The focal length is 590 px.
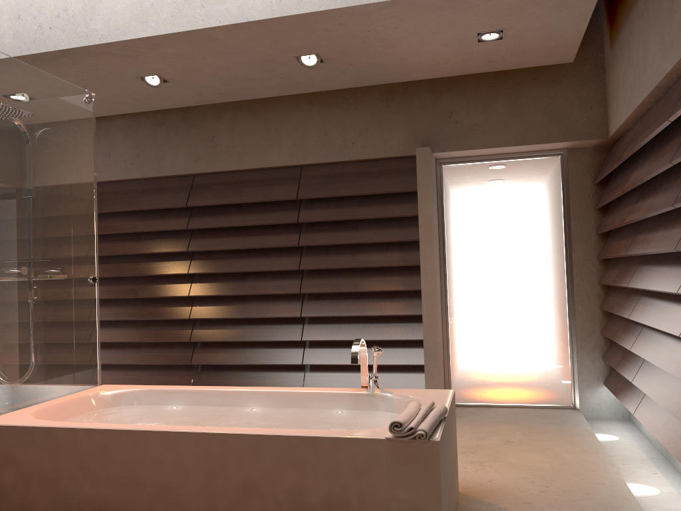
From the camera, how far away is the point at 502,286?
4676 mm

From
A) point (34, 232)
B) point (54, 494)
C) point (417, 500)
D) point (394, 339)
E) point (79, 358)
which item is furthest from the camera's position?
point (394, 339)

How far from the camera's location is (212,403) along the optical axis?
312 cm

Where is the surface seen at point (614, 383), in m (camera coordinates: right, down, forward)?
(1.94, 0.91, 4.17)

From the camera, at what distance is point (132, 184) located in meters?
5.26

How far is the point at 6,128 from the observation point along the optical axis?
282 centimetres

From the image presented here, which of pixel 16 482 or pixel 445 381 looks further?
pixel 445 381

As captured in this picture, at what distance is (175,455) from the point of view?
229 cm

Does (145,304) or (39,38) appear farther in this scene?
(145,304)

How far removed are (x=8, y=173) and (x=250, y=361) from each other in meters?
2.50

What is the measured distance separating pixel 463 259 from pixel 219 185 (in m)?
2.13

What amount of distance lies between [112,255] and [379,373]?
2.59 m

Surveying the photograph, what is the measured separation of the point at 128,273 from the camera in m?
5.10

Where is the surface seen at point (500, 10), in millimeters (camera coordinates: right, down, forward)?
(876, -1339, 3231)

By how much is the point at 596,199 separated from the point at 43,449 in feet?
13.0

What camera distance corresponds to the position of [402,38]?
141 inches

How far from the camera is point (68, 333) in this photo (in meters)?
3.17

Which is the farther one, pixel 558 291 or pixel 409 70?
pixel 558 291

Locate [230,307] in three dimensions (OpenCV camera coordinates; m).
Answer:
(-0.91, 0.43, 4.90)

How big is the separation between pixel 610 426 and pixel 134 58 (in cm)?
411

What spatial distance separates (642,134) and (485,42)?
110 cm

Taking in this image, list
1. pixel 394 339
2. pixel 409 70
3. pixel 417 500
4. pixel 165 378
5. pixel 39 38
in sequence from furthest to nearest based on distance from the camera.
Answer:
pixel 165 378 > pixel 394 339 > pixel 409 70 > pixel 39 38 > pixel 417 500

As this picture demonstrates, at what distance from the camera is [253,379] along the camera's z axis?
15.8 ft
